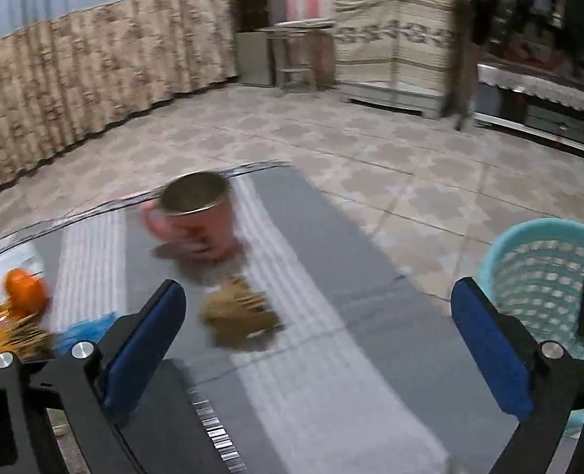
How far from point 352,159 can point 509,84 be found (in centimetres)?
109.8

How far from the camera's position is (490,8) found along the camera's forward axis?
1244mm

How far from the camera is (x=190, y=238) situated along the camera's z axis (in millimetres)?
286

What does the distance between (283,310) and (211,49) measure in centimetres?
283.7

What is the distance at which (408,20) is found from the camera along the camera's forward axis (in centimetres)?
149.0

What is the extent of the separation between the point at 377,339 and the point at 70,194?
1.733 metres

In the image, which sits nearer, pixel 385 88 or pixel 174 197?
pixel 174 197

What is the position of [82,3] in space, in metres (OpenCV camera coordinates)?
(-1.496, -1.496, 1.438)

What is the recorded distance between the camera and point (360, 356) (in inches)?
9.05

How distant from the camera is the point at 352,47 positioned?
1805 mm

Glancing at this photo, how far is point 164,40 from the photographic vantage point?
2.107 meters

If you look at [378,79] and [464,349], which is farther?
[378,79]

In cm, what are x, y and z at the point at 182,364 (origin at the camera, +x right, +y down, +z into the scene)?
(-8.7, 10.2, 23.4)

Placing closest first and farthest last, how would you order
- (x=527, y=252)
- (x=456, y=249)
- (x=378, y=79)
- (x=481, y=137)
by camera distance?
(x=527, y=252)
(x=456, y=249)
(x=481, y=137)
(x=378, y=79)

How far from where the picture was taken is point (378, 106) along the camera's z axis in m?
2.014

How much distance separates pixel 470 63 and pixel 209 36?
2.121 meters

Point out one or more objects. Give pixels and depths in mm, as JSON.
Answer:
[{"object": "grey-and-white striped cloth-covered tabletop", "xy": [317, 236], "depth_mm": 340}, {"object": "pink metal mug", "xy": [198, 215], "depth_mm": 275}, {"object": "crumpled brown paper wad", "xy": [240, 315], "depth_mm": 230}]

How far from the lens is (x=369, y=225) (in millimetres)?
1094
